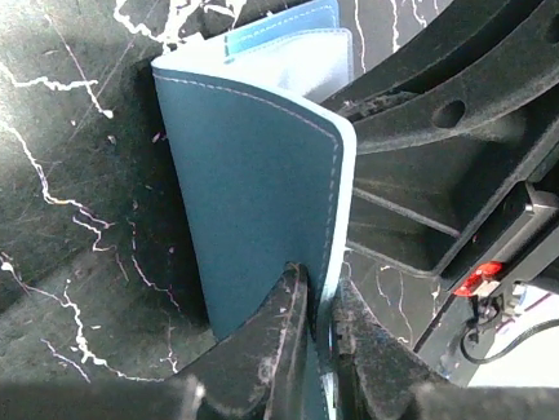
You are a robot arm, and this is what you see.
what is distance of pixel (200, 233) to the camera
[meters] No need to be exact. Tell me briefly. Pixel (200, 233) sits 0.18 m from the camera.
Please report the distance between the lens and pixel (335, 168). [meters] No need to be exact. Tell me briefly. Relative to the camera, pixel (335, 168) sits at a depth of 0.12 m.
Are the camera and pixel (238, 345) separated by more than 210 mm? No
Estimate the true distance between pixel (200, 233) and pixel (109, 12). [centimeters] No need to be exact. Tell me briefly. The distance of pixel (200, 233) from pixel (109, 12) is about 7 cm.
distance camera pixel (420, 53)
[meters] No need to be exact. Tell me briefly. Pixel (420, 53) sits 0.16 m from the camera.
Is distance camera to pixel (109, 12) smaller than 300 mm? Yes
